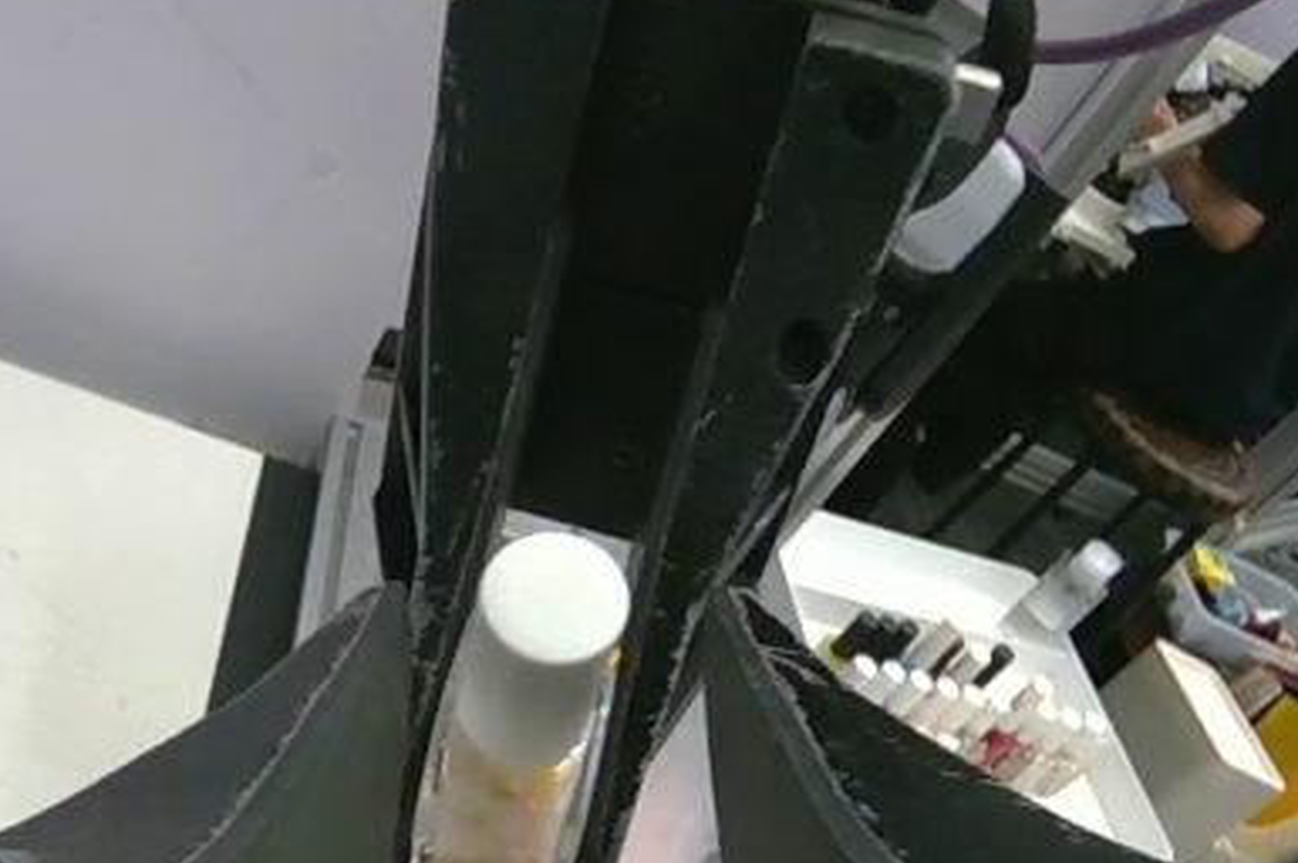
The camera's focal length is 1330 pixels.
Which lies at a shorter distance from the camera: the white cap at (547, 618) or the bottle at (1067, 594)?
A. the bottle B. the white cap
B. the white cap
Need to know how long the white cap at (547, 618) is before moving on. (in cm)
2.8 centimetres.
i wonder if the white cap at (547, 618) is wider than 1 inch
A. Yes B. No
B. No
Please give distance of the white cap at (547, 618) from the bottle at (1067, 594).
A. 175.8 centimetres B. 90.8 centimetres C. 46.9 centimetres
B. 90.8 centimetres
